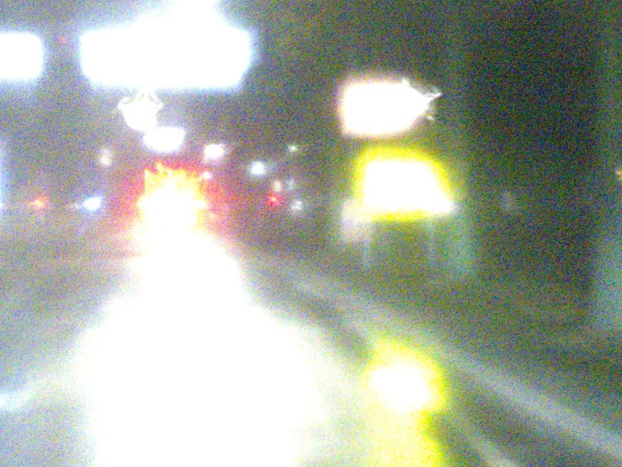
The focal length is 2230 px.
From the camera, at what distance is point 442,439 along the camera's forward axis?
3381cm

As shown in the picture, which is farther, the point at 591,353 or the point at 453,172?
the point at 453,172

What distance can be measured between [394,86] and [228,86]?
39116 mm

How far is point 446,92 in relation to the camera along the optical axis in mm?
34245

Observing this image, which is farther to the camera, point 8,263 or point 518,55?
point 8,263

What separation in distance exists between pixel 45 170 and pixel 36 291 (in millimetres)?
4008

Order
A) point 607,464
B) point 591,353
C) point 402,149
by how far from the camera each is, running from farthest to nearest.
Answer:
point 402,149 → point 591,353 → point 607,464

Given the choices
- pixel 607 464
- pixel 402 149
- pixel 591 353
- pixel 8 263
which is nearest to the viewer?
pixel 607 464

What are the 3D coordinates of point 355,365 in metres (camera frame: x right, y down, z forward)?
(0.67, 1.98, 33.84)

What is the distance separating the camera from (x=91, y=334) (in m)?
73.7

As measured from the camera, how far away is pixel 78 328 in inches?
2900

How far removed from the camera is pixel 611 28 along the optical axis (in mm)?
19434

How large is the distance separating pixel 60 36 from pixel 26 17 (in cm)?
128

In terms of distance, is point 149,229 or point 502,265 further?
point 149,229

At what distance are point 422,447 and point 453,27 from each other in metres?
6.58

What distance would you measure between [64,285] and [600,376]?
58.3 m

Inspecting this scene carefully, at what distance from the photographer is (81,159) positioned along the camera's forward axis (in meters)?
73.6

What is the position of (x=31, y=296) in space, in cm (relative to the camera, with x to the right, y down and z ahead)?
(-927, 210, 7362)

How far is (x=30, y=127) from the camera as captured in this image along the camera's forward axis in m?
73.5

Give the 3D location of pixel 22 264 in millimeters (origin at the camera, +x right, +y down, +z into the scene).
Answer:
(-9549, 1005, 73518)

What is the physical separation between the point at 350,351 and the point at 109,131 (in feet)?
134

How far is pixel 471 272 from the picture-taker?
29.5 metres

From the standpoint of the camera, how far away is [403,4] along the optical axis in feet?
111
